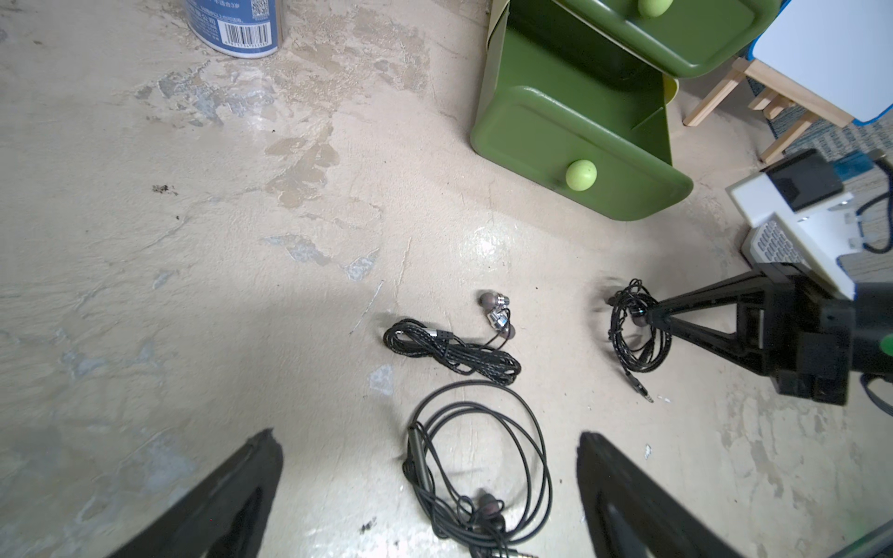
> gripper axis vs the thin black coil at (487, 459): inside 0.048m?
No
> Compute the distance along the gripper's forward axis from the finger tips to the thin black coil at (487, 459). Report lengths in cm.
6.6cm
